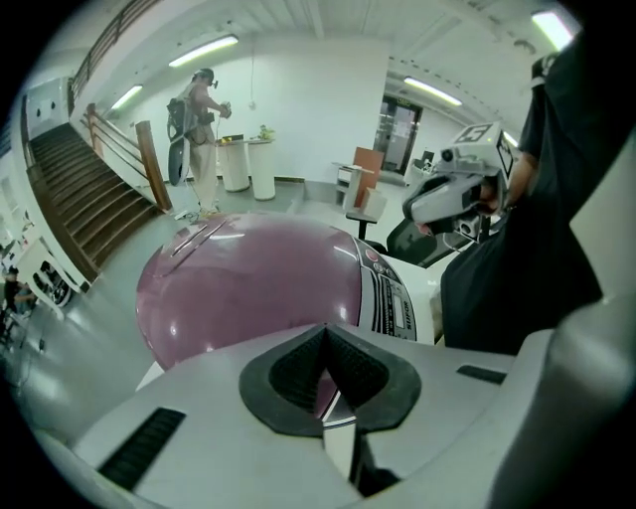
From this vantage point, how far off is pixel 382,315 (centimeters)? Roughly is fine. Number only. Answer: 13
Compute the depth of pixel 291,139 in camera coordinates. Report lengths in centimeters. Roughly is fine. Number only. Answer: 201
Pixel 261,130 vs pixel 405,223, which is nearer the lens? Answer: pixel 405,223
Along the viewing direction, how far away is pixel 375,263 (centimeters)? Roughly is fine. Number only. Answer: 18
From this vantage point, how far off is pixel 381,249 (centimeters)? Roughly is fine. Number only. Answer: 110
how far apart pixel 261,130 and pixel 381,249
Report lengths in centimeters. Roughly is fine. Number only. Answer: 184
How far does the camera sit from pixel 418,128 (centimeters)? Roughly is fine. Number only. Answer: 316
